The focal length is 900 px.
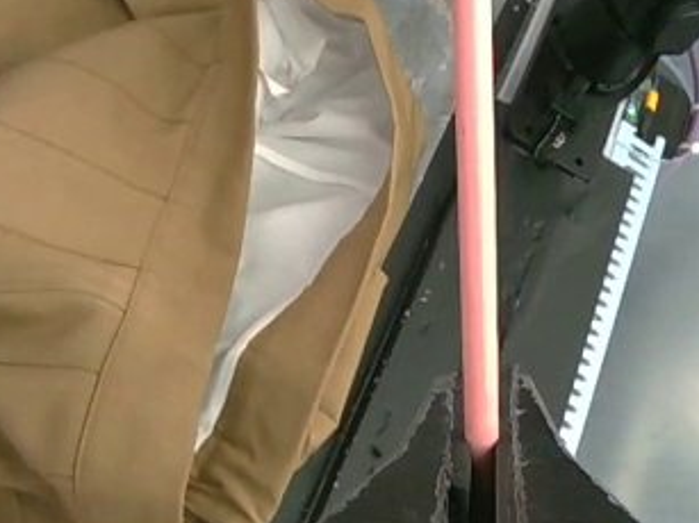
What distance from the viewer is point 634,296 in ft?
1.860

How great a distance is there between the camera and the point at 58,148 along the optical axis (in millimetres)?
419

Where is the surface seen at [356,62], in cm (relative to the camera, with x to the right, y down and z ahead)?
(0.4, -10.0, 45.5)

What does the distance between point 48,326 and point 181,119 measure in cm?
12.8

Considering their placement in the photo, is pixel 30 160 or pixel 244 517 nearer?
pixel 244 517

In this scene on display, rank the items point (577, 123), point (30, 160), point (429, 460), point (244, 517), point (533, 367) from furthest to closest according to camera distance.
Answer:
point (577, 123) > point (533, 367) > point (30, 160) > point (244, 517) > point (429, 460)

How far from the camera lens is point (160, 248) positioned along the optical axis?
420 millimetres

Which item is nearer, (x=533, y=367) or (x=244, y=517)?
(x=244, y=517)

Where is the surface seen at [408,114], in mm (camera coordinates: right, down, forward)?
(29, -69, 424)

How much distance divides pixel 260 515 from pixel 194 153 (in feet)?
0.564

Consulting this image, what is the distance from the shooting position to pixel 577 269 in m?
0.557

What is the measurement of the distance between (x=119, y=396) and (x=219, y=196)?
0.390ft

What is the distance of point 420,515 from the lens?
88 millimetres

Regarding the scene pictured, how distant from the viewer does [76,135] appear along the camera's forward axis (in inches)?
16.73

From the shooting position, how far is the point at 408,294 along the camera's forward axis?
0.516 m

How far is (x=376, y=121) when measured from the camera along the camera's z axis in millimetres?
438

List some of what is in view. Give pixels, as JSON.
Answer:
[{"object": "pink wire", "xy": [470, 71]}]

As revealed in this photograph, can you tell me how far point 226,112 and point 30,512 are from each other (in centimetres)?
19.4
